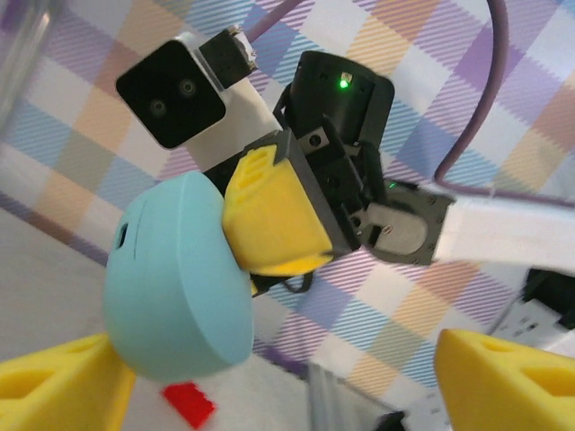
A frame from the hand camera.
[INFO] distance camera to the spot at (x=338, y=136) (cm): 17.2
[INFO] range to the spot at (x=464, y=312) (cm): 70.2
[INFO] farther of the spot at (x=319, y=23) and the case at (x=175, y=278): spot at (x=319, y=23)
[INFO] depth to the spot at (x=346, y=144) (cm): 24.2
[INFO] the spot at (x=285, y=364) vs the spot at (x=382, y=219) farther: spot at (x=285, y=364)
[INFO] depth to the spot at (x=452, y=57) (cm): 61.0
